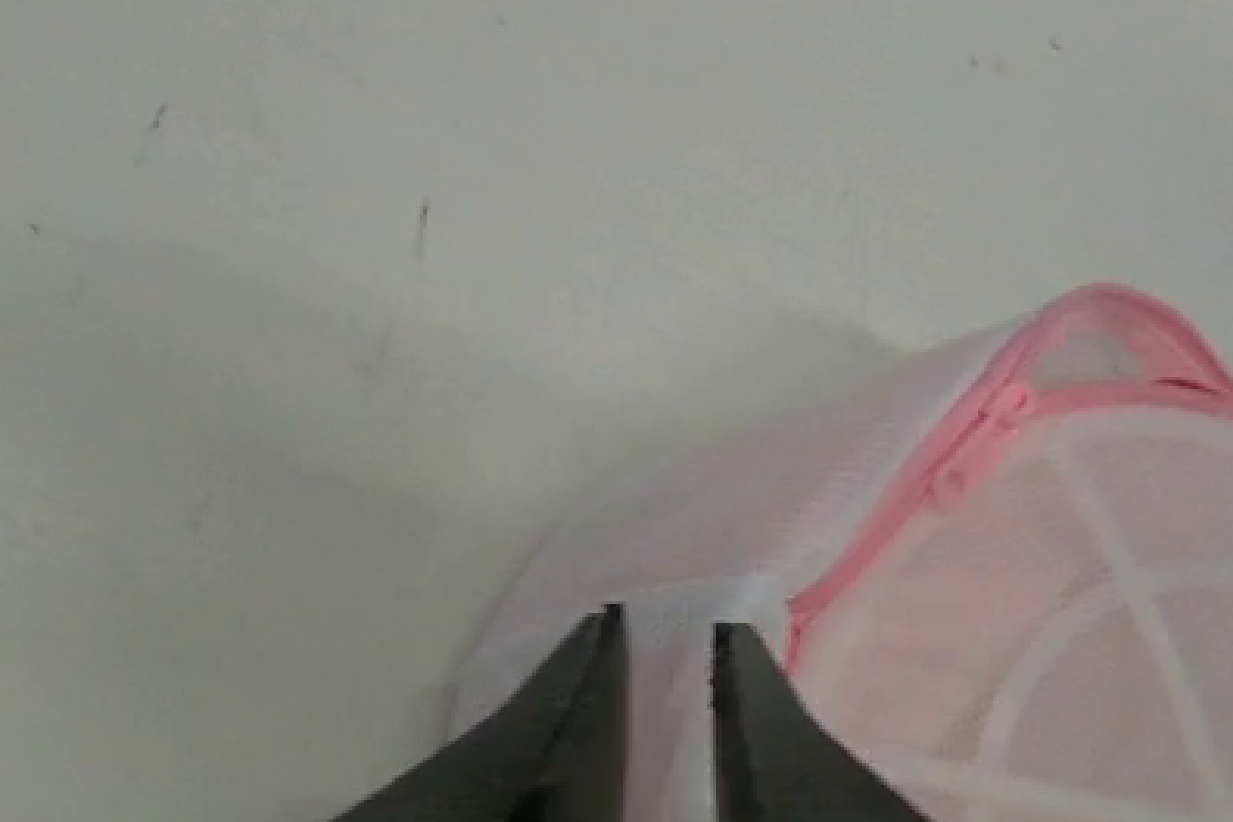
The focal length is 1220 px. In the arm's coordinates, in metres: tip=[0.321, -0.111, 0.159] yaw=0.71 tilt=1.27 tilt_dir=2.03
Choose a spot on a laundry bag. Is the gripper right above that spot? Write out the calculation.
Laundry bag: at (1110, 621)
Spot straight below the gripper: (264, 734)
Offset right in the image ≈ 0.095 m
Offset up in the image ≈ 0.015 m
Image right, in the arm's axes = (cos(yaw), sin(yaw)) = (cos(0.71), sin(0.71)) = (0.758, 0.652)
Image up, in the arm's axes = (-sin(yaw), cos(yaw)) = (-0.652, 0.758)
Move = offset right · image right + offset up · image up = 0.095 · (0.758, 0.652) + 0.015 · (-0.652, 0.758) = (0.062, 0.073) m
New position = tip + move = (0.321, -0.111) + (0.062, 0.073) = (0.383, -0.038) m
Length of the move = √(0.062² + 0.073²) = 0.096 m
Lined up (within 0.02 m)? 0.096 ≥ 0.02, so no
